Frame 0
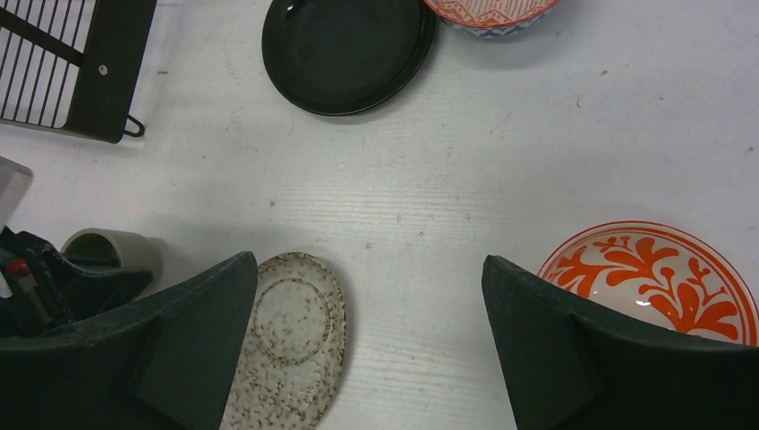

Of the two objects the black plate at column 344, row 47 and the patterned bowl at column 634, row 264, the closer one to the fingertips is the patterned bowl.
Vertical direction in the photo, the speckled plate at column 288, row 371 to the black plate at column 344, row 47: up.
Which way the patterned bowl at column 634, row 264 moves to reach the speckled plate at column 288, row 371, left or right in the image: left.
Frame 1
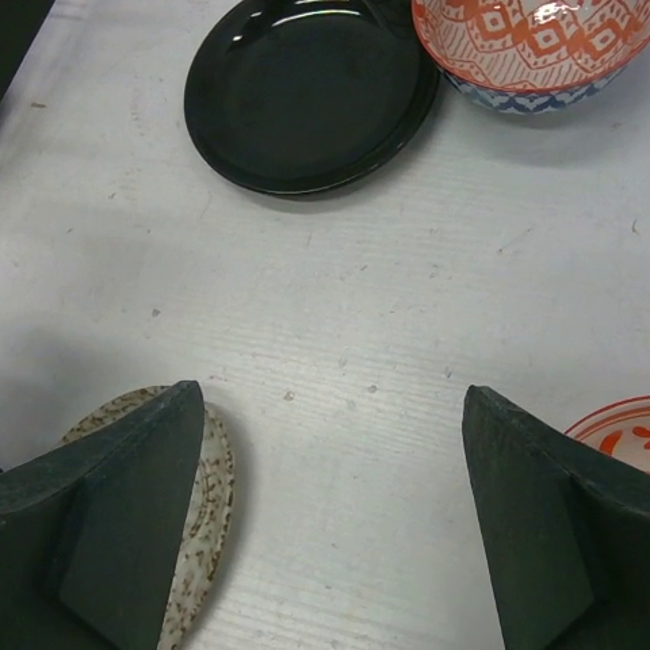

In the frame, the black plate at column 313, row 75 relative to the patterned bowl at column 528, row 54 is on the left.
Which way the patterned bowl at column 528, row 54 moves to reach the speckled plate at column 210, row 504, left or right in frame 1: left.
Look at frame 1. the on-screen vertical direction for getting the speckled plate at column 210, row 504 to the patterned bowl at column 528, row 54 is up
